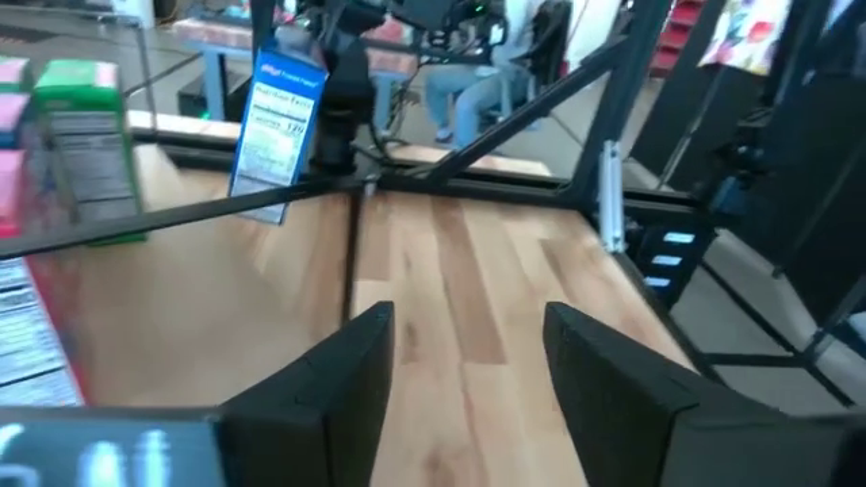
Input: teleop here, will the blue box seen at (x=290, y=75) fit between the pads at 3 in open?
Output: Yes.
